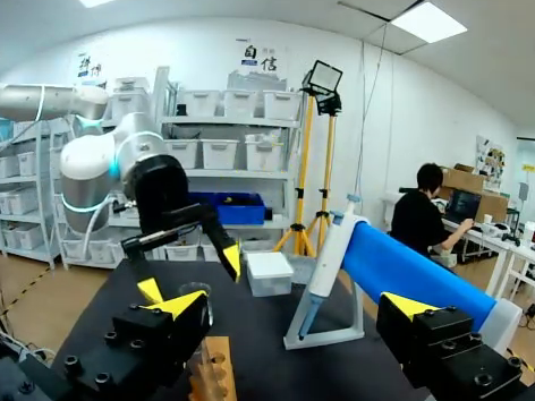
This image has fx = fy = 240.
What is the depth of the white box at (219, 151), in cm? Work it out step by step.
Real size ≈ 22.9 cm
Edge pixels: (219, 139), (219, 169)
Size in pixels = 169 - 139 = 30 px
Depth = focal length × real size / size in pixels = 240 × 22.9 / 30 = 183.2 cm
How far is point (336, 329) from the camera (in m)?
0.46
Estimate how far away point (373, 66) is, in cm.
237.8
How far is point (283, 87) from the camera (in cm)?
219.6
